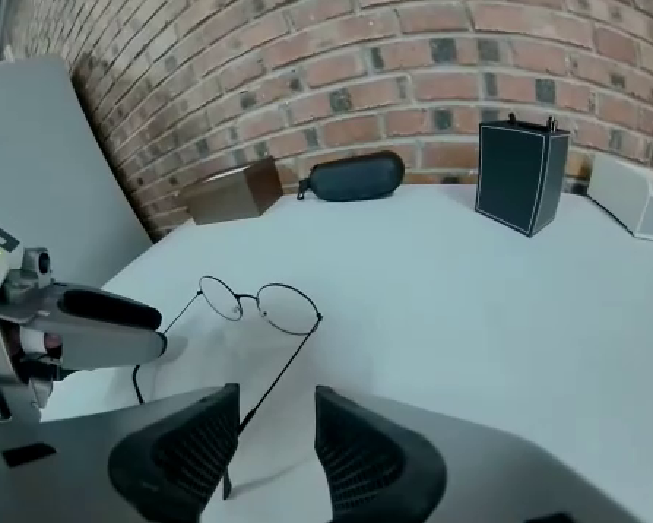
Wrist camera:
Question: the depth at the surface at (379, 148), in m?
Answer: 0.412 m from the camera.

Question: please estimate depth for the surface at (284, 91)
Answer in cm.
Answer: About 37.7 cm.

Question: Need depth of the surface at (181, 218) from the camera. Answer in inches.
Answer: Roughly 26.0 in from the viewpoint.

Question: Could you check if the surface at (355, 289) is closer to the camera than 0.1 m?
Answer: no

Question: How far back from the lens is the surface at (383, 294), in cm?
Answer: I'd estimate 20.8 cm.

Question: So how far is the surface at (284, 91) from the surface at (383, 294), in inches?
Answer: It's about 16.7 in.

